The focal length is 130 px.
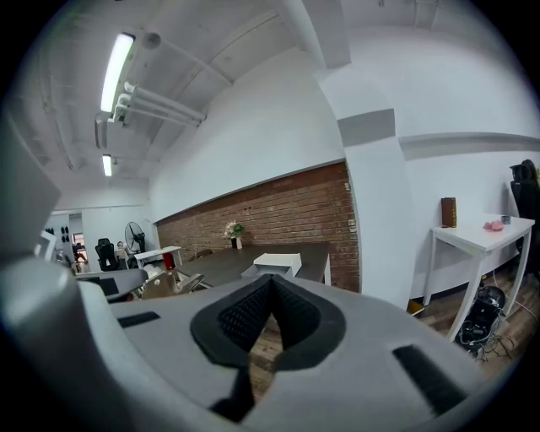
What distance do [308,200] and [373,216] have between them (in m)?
0.563

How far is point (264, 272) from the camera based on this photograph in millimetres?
697

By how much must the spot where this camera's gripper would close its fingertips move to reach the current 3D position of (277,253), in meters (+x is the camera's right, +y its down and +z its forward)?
(0.060, 0.307, 0.933)

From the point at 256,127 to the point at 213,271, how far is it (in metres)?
1.413

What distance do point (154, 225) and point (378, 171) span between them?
19.527ft

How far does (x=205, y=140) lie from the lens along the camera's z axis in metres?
1.669

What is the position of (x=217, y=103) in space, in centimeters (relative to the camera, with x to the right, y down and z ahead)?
(-83.1, -167.0, 153.2)

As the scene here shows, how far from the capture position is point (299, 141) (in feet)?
3.316

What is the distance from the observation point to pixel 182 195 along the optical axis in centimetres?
210.0

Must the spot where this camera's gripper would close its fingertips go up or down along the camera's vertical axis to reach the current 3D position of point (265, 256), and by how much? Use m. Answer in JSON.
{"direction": "down", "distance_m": 0.239}

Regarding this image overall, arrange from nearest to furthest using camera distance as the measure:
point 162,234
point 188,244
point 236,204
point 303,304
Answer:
point 303,304, point 236,204, point 188,244, point 162,234

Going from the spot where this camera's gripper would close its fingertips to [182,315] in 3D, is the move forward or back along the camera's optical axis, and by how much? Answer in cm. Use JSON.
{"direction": "back", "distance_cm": 6.9}

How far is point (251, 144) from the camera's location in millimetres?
1259

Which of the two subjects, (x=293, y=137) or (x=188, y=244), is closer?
(x=293, y=137)

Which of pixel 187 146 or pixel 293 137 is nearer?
pixel 293 137

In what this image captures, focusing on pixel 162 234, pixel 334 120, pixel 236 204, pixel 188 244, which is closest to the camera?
pixel 334 120

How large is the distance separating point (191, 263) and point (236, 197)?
923 millimetres

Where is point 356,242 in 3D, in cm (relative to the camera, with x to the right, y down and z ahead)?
(73.8, 27.3, 96.0)

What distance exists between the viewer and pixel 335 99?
0.647 meters

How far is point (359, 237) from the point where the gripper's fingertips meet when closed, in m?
1.018

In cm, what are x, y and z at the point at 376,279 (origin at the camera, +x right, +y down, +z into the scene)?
(79.0, 51.4, 71.7)

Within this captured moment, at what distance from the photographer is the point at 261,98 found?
115.2 cm

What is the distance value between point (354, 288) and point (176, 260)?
3964 millimetres

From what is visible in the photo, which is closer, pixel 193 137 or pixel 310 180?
pixel 310 180

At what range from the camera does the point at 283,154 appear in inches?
43.03

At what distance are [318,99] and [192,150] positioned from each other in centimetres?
202.4

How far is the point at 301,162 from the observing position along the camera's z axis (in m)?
1.024
